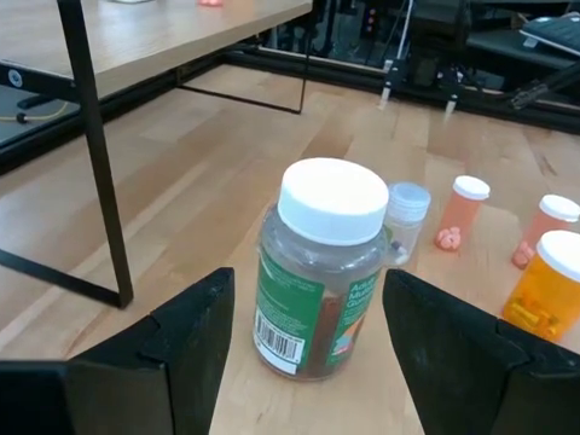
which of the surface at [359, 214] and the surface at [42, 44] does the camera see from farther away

surface at [42, 44]

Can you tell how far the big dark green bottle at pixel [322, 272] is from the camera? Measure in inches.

7.0

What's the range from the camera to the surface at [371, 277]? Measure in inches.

7.5

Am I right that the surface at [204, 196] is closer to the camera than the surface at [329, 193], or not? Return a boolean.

False

